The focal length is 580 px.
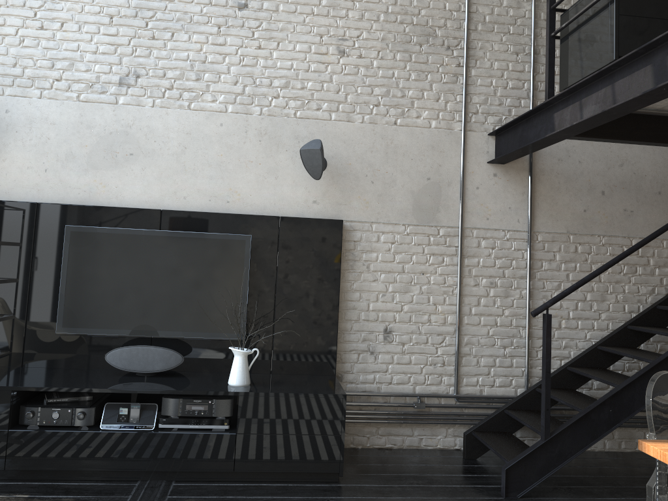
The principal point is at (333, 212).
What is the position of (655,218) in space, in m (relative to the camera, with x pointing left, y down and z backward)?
(-2.68, 0.05, -4.81)

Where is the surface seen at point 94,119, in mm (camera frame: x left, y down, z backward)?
(1803, -708, -4354)

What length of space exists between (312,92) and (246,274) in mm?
1519

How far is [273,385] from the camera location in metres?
3.88

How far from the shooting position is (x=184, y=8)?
14.8ft

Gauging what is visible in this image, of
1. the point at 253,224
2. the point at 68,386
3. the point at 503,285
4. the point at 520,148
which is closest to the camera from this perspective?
the point at 68,386

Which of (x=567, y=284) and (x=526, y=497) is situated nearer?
(x=526, y=497)

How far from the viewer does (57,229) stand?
13.7 feet

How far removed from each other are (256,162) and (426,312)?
69.9 inches

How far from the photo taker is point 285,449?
11.9 feet

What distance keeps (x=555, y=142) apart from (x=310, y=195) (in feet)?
5.93

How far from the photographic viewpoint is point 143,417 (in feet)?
11.9

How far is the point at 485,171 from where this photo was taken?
4.67m

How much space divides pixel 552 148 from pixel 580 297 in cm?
124

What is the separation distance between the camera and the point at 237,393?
3.64 metres

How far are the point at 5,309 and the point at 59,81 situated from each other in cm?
171

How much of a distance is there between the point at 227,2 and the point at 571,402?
3875 mm

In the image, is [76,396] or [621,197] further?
[621,197]

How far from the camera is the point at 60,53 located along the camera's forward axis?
4367 mm

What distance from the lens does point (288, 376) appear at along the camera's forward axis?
4.22 metres

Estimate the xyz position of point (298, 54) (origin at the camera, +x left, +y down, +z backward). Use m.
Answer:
(0.28, -1.26, -4.58)

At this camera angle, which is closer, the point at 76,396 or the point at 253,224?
the point at 76,396

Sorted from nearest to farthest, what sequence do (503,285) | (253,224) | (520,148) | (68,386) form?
(68,386) → (520,148) → (253,224) → (503,285)
